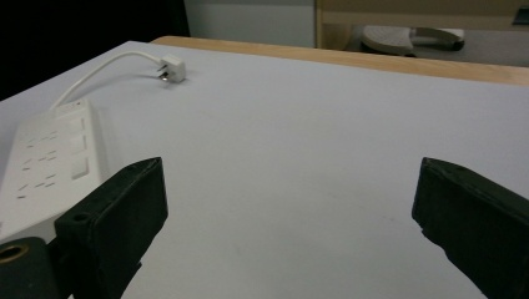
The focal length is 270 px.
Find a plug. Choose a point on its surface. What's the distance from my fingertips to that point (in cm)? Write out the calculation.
Where the fingertips would meet: pixel (285, 170), depth ≈ 11.2 cm
Plug: pixel (174, 65), depth ≈ 40.0 cm
Forward = object depth - fingertip depth = 40.0 - 11.2 = 28.8 cm
Right of the fingertips ≈ -14.1 cm
Down from the fingertips ≈ -13.4 cm
Total distance = sqrt(forward^2 + right^2 + down^2) = sqrt(28.8^2 + (-14.1)^2 + (-13.4)^2) = 34.8 cm
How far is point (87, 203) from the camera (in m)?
0.066
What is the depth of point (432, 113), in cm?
29.0
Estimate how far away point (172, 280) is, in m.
0.189
